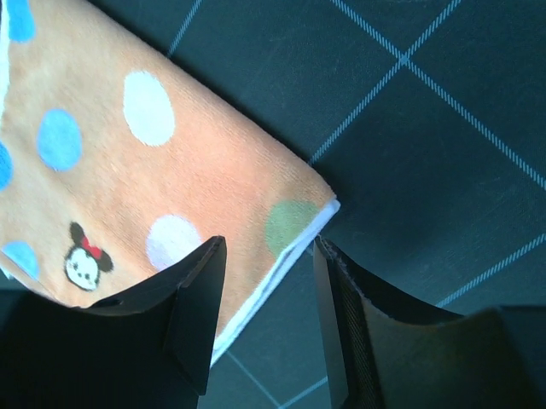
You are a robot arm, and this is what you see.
Operator: So how far away from us is the surface at (241, 117) in this picture? (Unit: cm) Digits only.
Robot: 19.1
Operator: whats closer to the camera the surface at (468, 300) or the surface at (292, 342)
Robot: surface at (468, 300)
Operator: Checking: how far is the surface at (205, 93) from my camera right now? (Unit: cm) Digits only.
Robot: 19.4
Operator: Camera distance of the surface at (301, 266)? (Unit: cm) Digits only.
Robot: 20.6
Operator: Calculate the distance from the surface at (301, 266) to the surface at (182, 188). (Unit: cm) Digits only.
Robot: 9.0
Operator: How much distance separates the camera from the surface at (344, 282)? (Unit: cm) Digits only.
Robot: 9.5
Operator: Estimate the camera's range to the surface at (182, 188). (Unit: cm) Digits only.
Robot: 21.5
Operator: Give the 3D distance separating the surface at (241, 117) and the surface at (292, 342). (Unit: cm) Digits only.
Robot: 14.9
